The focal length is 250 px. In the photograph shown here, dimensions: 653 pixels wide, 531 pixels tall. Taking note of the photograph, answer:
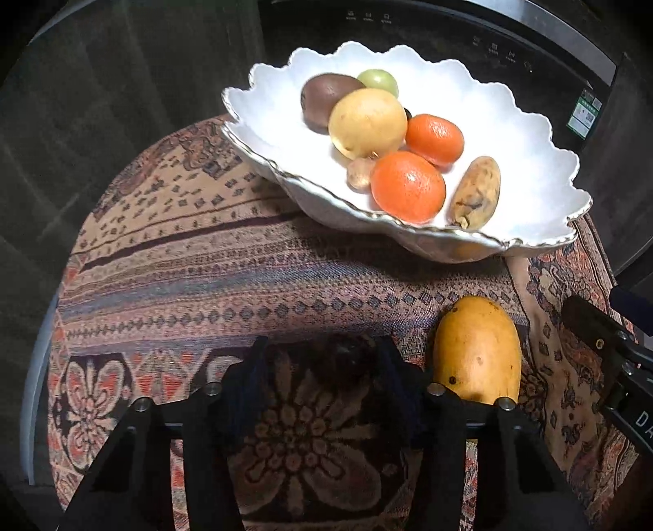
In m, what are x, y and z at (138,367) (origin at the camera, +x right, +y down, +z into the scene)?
(-0.115, 0.056, 0.118)

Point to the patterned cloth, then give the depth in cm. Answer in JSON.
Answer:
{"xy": [196, 278], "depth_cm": 14.6}

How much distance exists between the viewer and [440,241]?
3.21 inches

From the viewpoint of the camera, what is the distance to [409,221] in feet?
0.429

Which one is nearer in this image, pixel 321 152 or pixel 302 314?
pixel 302 314

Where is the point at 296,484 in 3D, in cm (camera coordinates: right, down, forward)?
(-1.3, 10.2, 9.3)

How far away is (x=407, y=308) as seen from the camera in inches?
5.25

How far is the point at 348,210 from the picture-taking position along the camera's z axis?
8.7cm

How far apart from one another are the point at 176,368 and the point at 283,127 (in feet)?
0.622

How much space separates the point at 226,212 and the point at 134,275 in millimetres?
86

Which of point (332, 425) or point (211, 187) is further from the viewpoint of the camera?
point (211, 187)

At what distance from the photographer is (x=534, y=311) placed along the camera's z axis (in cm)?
12.4

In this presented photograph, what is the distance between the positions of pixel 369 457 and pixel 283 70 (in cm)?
30.0

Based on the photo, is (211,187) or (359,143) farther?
(211,187)

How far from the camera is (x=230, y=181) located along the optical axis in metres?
0.184

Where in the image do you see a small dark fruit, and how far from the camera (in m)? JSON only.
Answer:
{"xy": [345, 360], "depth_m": 0.121}

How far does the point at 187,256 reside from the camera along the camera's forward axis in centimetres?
15.3

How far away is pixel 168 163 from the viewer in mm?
208

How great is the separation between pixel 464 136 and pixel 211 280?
26.1 cm
